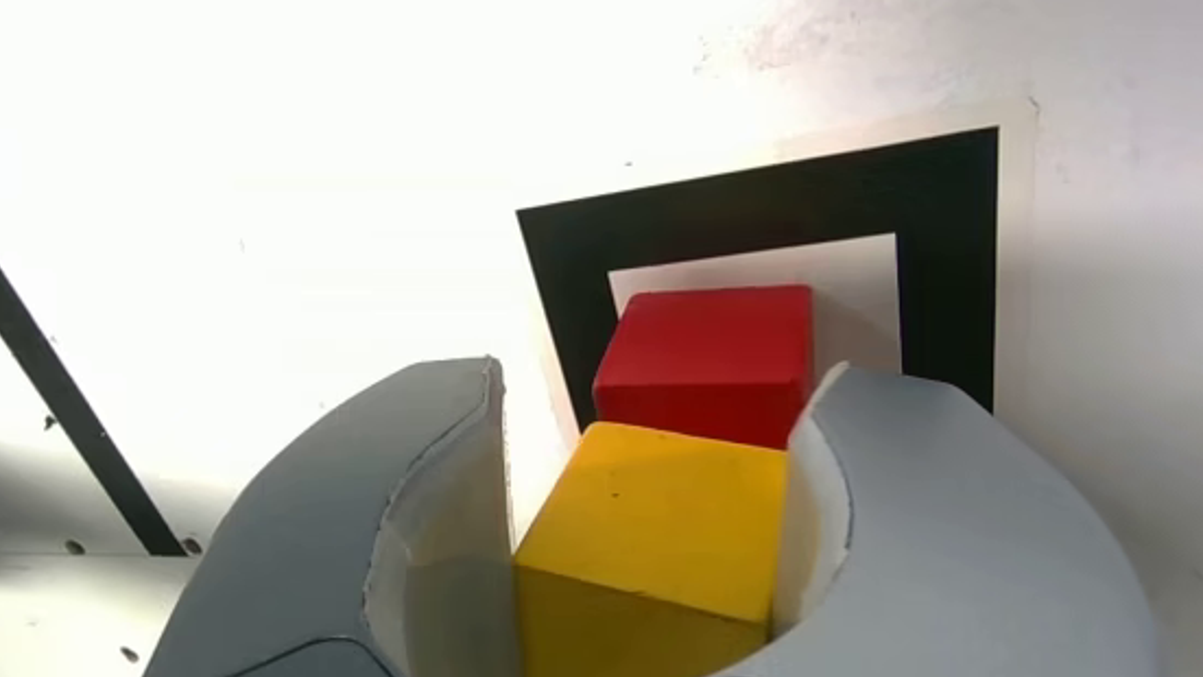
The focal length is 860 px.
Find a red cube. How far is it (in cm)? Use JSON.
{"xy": [708, 361], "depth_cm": 16.9}
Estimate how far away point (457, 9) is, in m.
0.173
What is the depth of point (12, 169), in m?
0.236
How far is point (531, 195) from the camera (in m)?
0.192
